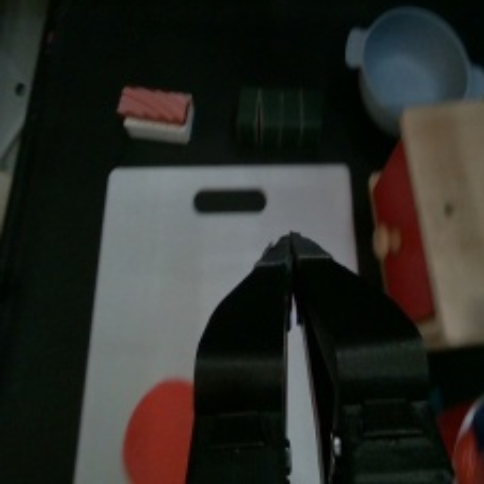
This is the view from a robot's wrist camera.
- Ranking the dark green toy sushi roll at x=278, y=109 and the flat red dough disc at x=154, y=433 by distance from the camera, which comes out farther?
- I'd go with the dark green toy sushi roll.
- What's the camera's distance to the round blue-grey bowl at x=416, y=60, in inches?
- Maybe 16.1 inches.
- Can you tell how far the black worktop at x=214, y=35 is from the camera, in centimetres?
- It's roughly 42.8 centimetres from the lens.
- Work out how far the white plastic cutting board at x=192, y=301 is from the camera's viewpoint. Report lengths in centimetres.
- It's roughly 33.6 centimetres from the lens.
